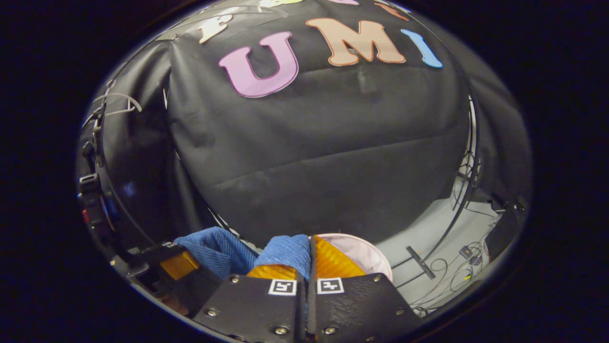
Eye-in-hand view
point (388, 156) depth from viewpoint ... 489 mm
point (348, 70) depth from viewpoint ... 383 mm
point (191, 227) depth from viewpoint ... 589 mm
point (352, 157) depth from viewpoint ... 496 mm
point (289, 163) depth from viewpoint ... 515 mm
